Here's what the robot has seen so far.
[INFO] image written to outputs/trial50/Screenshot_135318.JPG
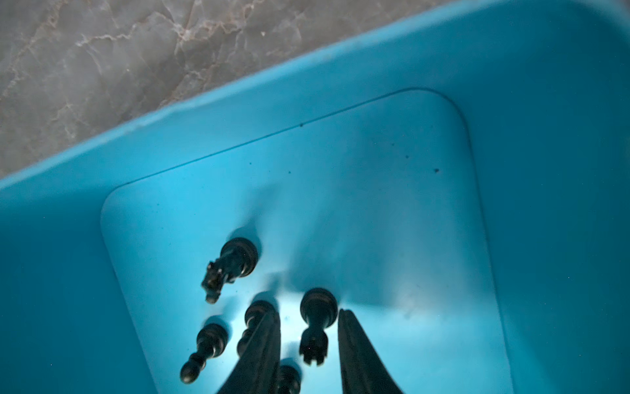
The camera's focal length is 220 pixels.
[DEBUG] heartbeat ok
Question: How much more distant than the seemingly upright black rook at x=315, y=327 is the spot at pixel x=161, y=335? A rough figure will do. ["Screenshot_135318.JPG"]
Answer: About 3 cm.

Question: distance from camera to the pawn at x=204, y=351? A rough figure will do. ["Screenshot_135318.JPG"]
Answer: About 10 cm.

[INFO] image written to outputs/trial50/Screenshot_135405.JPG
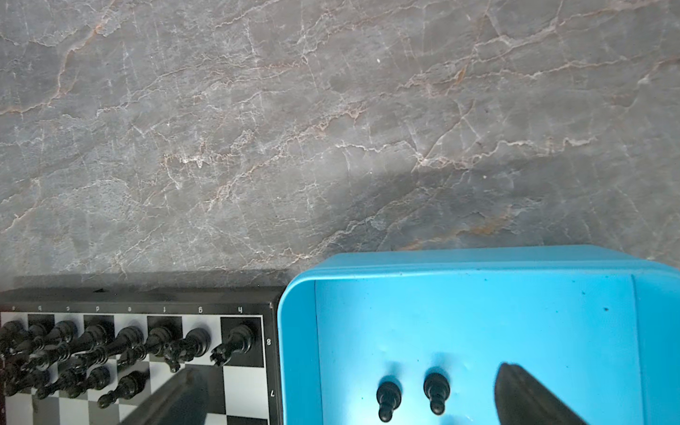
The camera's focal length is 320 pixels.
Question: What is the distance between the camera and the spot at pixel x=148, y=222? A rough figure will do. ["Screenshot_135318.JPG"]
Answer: About 11 cm.

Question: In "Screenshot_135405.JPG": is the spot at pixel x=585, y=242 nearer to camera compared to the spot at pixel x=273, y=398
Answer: Yes.

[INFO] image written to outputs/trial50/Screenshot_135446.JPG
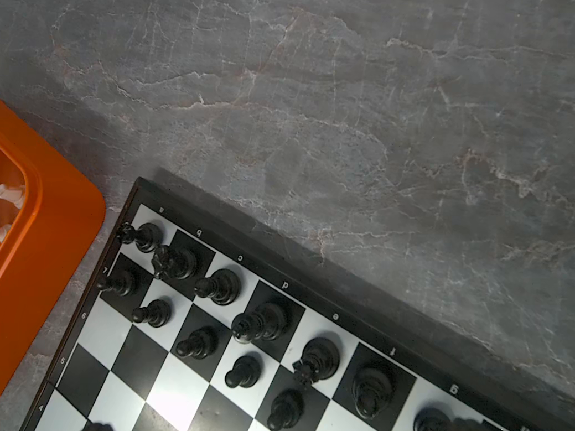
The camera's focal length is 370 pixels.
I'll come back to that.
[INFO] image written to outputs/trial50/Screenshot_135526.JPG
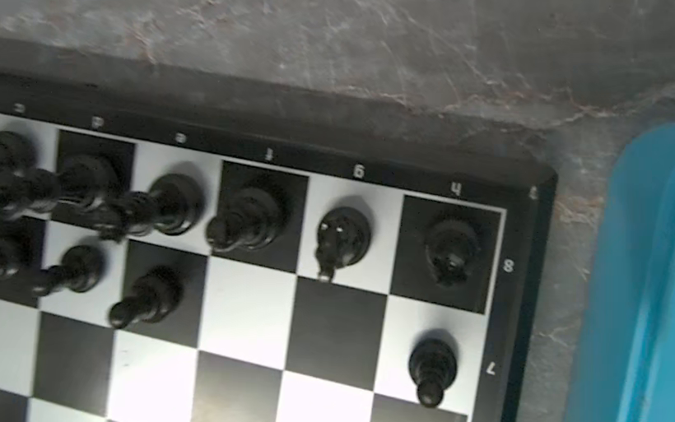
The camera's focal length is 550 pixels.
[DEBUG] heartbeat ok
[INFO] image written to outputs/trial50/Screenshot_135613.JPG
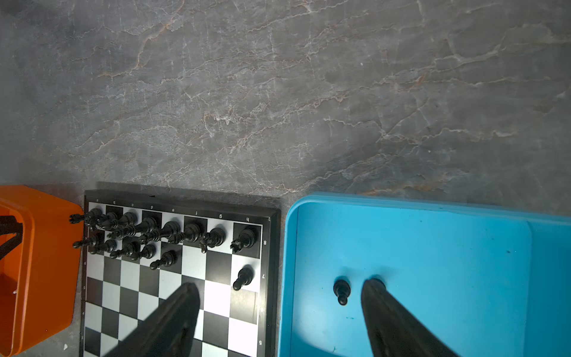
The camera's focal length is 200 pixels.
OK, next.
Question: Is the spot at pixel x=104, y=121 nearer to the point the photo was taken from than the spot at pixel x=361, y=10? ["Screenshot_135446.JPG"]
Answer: No.

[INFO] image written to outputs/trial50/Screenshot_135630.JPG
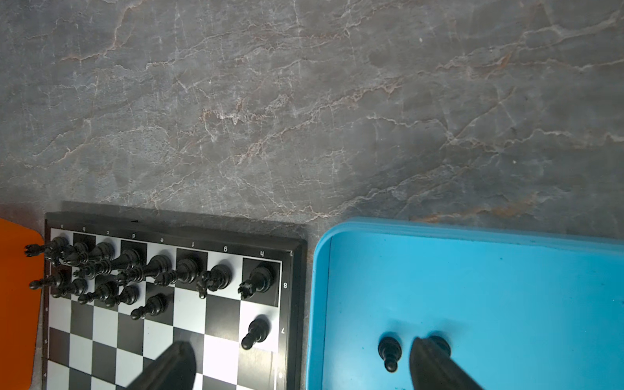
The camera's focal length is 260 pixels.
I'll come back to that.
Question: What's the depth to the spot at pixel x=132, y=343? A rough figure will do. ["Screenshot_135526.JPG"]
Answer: About 21 cm.

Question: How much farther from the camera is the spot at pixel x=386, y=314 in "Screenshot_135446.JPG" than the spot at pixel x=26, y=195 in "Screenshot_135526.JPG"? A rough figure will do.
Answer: 4 cm.

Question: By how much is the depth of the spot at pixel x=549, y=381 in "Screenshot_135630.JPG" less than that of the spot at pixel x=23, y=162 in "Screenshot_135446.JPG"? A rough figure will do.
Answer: 7 cm.

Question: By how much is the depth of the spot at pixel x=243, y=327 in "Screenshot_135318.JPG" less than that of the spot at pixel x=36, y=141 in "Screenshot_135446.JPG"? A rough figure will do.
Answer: 17 cm.

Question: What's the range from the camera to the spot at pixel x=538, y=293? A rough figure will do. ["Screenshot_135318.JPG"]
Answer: About 7 cm.

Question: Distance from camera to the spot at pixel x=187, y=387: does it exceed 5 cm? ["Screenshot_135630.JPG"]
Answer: Yes.

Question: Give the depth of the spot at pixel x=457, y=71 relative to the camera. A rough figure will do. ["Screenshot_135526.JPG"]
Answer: About 18 cm.

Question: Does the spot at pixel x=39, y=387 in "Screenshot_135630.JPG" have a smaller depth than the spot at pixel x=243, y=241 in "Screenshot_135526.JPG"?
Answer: No.

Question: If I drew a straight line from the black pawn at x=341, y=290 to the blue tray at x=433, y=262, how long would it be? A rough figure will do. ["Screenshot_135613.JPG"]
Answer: About 8 cm.

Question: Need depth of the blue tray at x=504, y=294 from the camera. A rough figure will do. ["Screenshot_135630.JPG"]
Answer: About 17 cm.

